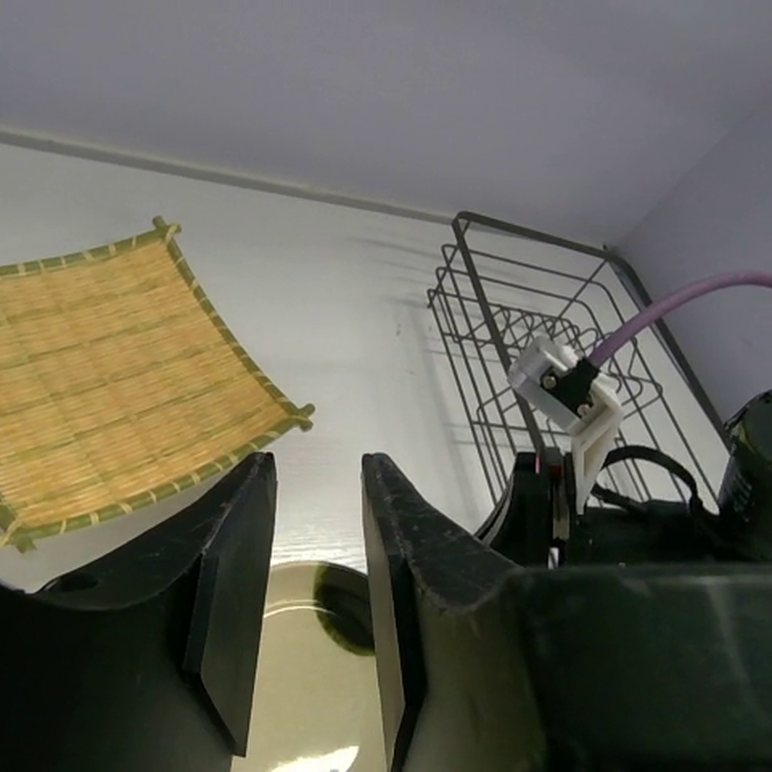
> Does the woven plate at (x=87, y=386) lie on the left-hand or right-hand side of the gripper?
For the woven plate at (x=87, y=386), it's left.
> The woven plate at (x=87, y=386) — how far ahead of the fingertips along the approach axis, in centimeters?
18.7 cm in the pointing direction.
